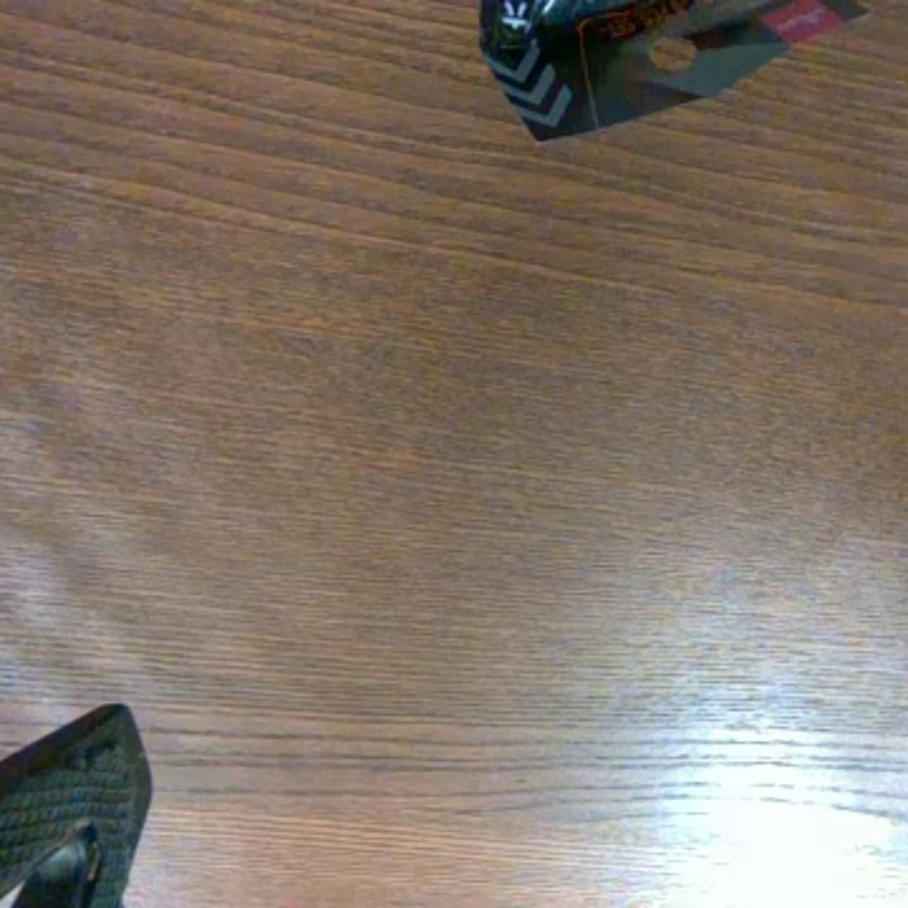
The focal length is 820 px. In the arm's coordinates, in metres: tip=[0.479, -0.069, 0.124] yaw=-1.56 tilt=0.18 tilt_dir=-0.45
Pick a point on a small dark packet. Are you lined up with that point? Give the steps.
Small dark packet: at (583, 79)
Going straight down, the gripper lands at: (512, 437)
Error right in the picture ≈ 0.014 m
Error up in the picture ≈ 0.086 m
Picture right, in the arm's axes = (cos(yaw), sin(yaw)) = (cos(-1.56), sin(-1.56)) = (0.011, -1.000)
Picture up, in the arm's axes = (-sin(yaw), cos(yaw)) = (1.000, 0.011)
Move = error right × picture right + error up × picture up = 0.014 × (0.011, -1.000) + 0.086 × (1.000, 0.011) = (0.086, -0.013) m
Target = tip + move = (0.479, -0.069) + (0.086, -0.013) = (0.565, -0.082) m
Distance to move = √(0.086² + (-0.013)²) = 0.087 m
Lined up (within 0.02 m)? 0.087 ≥ 0.02, so no
